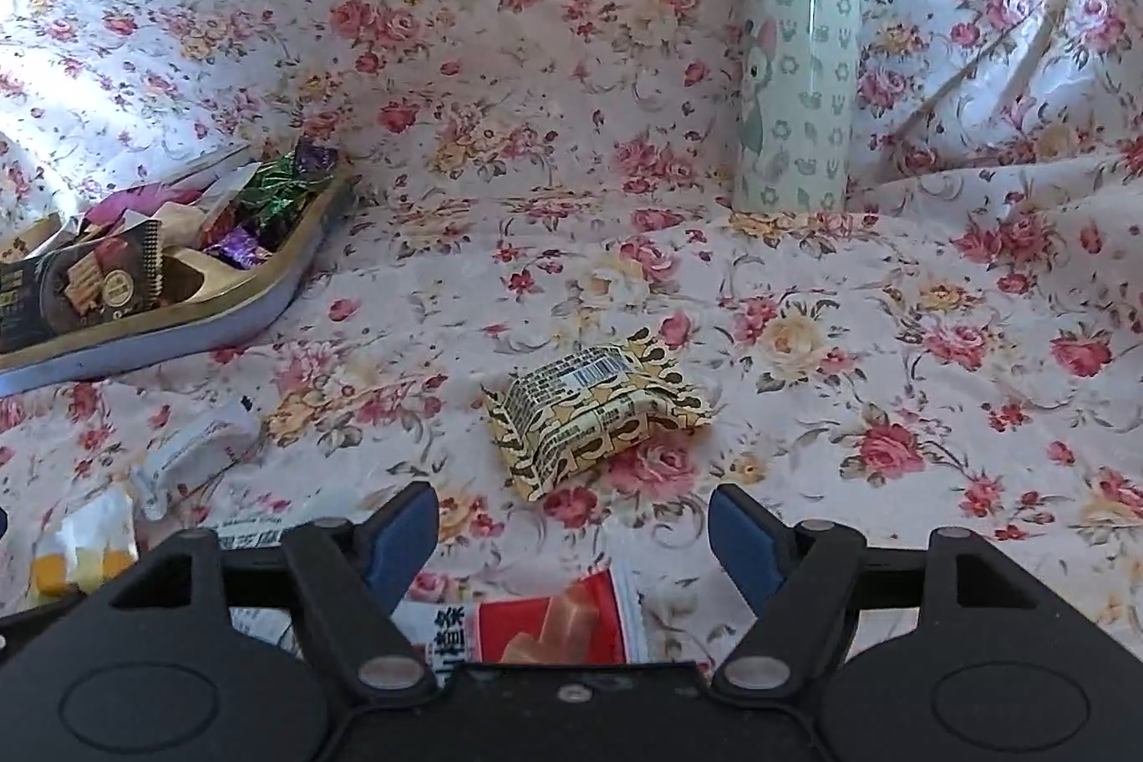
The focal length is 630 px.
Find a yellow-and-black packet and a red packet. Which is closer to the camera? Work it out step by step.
Yellow-and-black packet: at (596, 413), depth: about 19.3 cm
Red packet: at (546, 622), depth: about 14.6 cm
Compare the depths: 14.6 < 19.3
Answer: red packet
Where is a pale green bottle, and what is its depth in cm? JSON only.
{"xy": [801, 53], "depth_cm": 27.3}
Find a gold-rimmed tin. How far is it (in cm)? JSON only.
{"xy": [145, 337], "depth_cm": 24.9}
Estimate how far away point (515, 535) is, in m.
0.182
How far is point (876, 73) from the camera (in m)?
0.308
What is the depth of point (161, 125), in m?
0.388
